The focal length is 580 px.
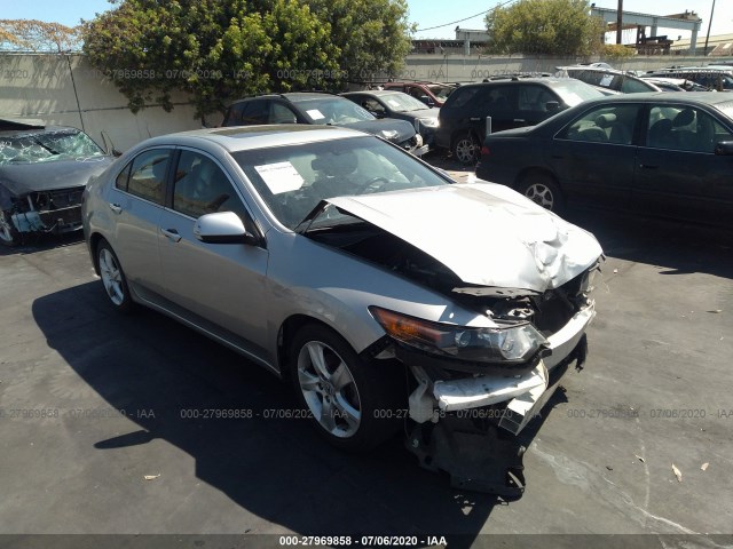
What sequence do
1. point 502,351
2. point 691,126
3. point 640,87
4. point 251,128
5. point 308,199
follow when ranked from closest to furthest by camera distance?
point 502,351, point 308,199, point 251,128, point 691,126, point 640,87

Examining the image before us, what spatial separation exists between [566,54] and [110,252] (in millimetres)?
32142

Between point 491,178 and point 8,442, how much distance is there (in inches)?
238

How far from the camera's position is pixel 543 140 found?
279 inches

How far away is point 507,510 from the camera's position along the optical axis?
108 inches

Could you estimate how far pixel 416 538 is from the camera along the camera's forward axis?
261 cm

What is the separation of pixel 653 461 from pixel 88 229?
16.3 feet

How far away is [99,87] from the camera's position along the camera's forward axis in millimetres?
15039

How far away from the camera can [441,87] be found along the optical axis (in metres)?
16.8

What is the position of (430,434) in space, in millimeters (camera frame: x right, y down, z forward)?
(309, 778, 2824)

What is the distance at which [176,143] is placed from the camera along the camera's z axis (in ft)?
14.3

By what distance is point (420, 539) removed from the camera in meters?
2.60

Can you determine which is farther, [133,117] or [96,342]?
[133,117]

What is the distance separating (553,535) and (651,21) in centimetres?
5958

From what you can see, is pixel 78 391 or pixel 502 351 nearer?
pixel 502 351

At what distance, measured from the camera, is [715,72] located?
19.0m

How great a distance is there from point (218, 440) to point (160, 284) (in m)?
1.51

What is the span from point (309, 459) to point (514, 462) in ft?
3.67

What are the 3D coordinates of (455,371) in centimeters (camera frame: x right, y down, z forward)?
(41, 44, 265)

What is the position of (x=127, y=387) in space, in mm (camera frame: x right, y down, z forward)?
(-1662, 785, 4039)

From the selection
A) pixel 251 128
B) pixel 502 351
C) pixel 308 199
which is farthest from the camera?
pixel 251 128

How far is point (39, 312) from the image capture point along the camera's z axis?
5559 millimetres
